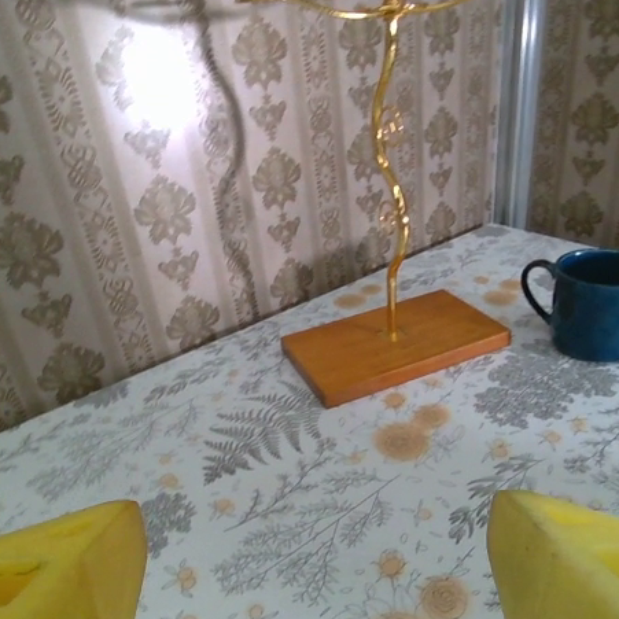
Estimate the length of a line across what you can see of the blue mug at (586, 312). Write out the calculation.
Physical span ~ 11.3 cm
Opposite edges: (581, 358), (594, 249)
Span in pixels = sqrt((594 - 581)**2 + (358 - 249)**2) = 110 px
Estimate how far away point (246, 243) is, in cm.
63.1
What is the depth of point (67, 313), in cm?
53.5
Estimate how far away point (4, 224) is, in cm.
47.5
